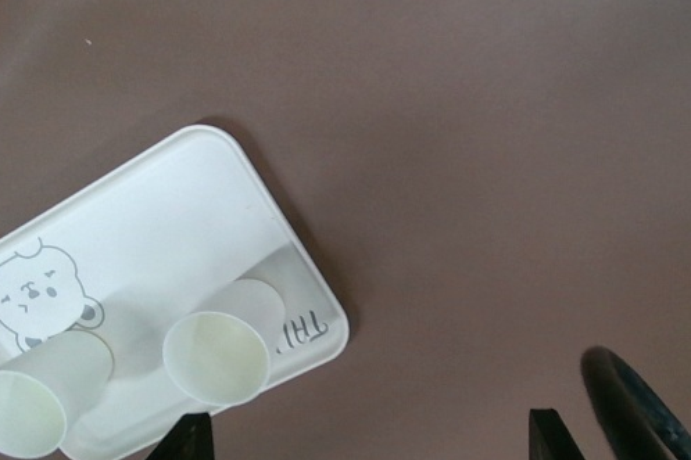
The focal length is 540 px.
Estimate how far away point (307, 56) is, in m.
0.39
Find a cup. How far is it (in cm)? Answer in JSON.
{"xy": [24, 403], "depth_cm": 39.2}
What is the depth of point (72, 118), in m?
0.41
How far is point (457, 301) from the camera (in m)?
0.44
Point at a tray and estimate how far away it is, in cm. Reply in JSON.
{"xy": [185, 220], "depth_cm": 43.1}
